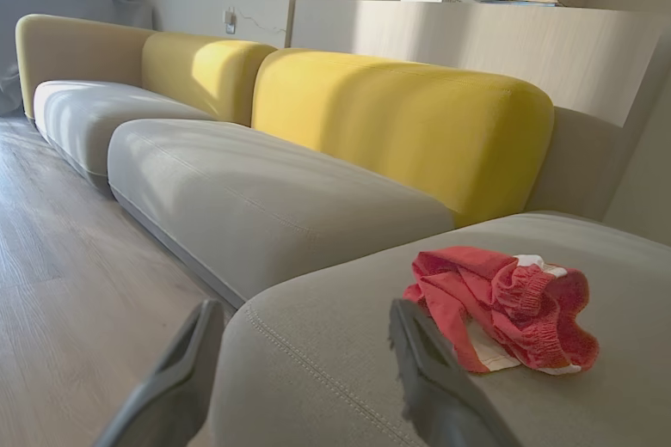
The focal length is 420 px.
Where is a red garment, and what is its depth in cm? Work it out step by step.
Pixel: (501, 309)
Edge pixels: (500, 368), (503, 253)
Apparent size = √((503 - 500)² + (368 - 253)²) = 115 px
Physical size ≈ 12.6 cm
Depth = focal length × physical size / apparent size = 420 × 12.6 / 115 = 46.0 cm
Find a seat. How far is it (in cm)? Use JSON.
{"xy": [355, 429], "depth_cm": 40.7}
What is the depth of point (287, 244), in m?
0.860
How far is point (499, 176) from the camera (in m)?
1.133
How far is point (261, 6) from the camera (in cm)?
212.8
